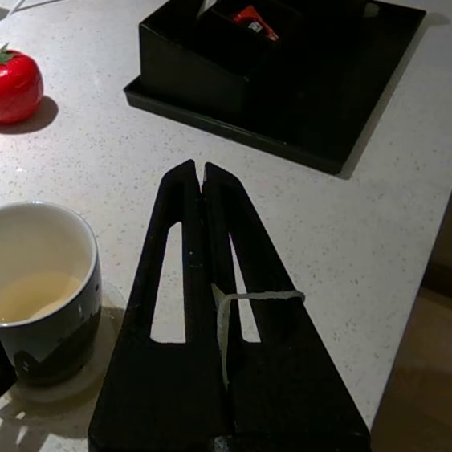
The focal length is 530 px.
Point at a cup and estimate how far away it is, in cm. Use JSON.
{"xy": [20, 266], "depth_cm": 34.6}
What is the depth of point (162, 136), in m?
0.526
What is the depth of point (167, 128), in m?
0.534
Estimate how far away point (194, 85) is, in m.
0.504
